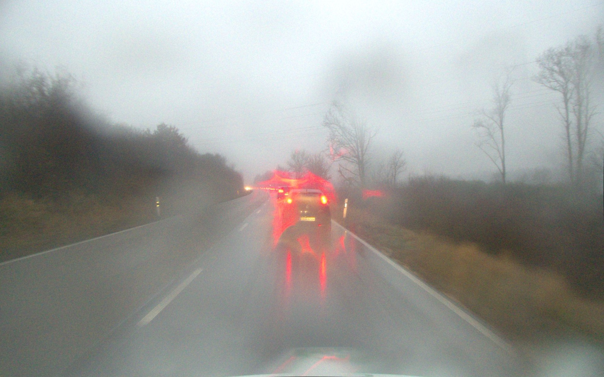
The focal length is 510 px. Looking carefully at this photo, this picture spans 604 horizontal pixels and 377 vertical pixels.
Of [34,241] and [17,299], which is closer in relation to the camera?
[17,299]

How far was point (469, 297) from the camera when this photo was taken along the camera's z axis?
7.51 metres

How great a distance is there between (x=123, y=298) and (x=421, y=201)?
19.1 m

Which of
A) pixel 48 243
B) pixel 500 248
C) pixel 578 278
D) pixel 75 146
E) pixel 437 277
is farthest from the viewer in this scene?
pixel 75 146

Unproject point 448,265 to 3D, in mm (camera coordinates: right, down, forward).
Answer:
(2727, 1473, 9790)

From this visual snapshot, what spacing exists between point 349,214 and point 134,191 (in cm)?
1652

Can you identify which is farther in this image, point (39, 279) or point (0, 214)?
point (0, 214)

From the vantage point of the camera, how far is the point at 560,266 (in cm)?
1212

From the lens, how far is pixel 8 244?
13023 mm

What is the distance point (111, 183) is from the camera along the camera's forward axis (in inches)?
1174

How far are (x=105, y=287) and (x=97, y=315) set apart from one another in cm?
161

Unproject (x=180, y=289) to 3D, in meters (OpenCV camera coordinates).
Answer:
(-1.91, 1.49, 7.62)

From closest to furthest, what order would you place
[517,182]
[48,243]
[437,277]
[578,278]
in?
1. [437,277]
2. [578,278]
3. [48,243]
4. [517,182]

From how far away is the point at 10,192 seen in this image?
1870 centimetres

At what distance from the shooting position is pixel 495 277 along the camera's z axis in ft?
27.0

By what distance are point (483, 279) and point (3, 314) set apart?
678 cm

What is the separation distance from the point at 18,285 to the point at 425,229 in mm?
15749

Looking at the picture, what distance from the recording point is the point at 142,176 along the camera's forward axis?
115 ft

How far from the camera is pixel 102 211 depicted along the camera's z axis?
23.5 meters

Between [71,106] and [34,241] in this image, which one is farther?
[71,106]

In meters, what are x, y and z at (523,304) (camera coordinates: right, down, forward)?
(2.85, 1.49, 6.68)

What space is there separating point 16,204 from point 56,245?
575 centimetres

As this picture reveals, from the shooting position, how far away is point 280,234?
52.7ft
